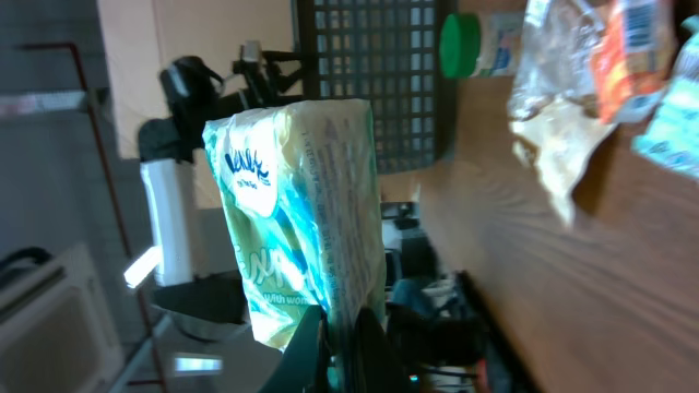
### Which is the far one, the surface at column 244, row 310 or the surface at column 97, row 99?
the surface at column 97, row 99

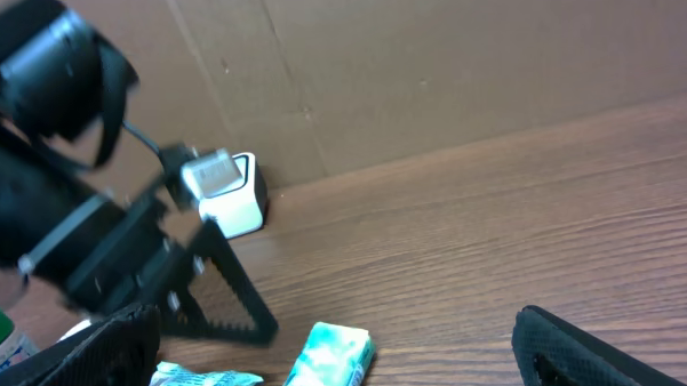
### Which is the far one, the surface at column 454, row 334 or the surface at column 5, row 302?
the surface at column 5, row 302

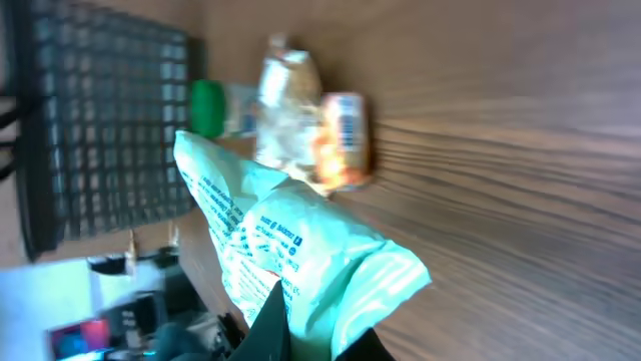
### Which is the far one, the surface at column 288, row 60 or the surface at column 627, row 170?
the surface at column 288, row 60

